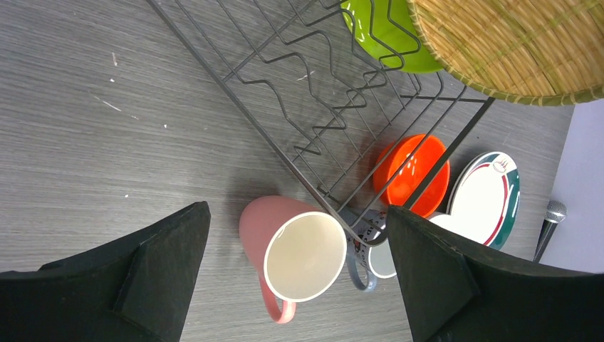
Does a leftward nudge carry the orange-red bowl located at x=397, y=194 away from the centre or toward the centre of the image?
Toward the centre.
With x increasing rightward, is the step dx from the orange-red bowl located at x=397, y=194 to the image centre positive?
No.
